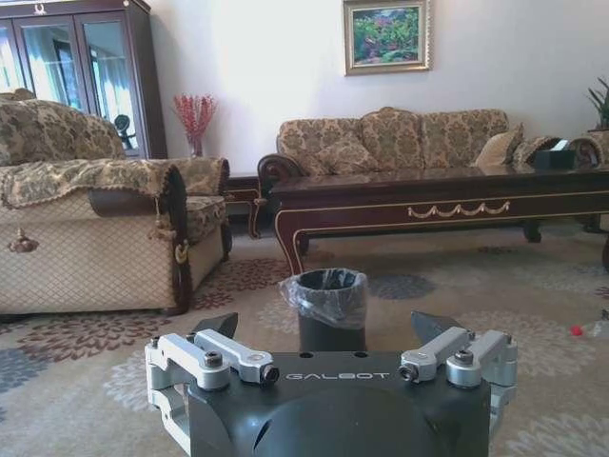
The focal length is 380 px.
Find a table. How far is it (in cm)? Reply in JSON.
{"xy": [447, 194], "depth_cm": 168.4}
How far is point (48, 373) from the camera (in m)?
1.23
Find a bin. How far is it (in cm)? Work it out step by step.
Location: (328, 307)
Endpoints: (297, 310), (367, 309)
Size in the image = sqrt((367 - 297)^2 + (310 - 309)^2) = 70 px
Real size ≈ 21.3 cm
Distance = focal length * real size / size in the image = 380 * 21.3 / 70 = 115.6 cm
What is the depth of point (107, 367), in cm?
124.2
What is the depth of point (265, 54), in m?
3.55
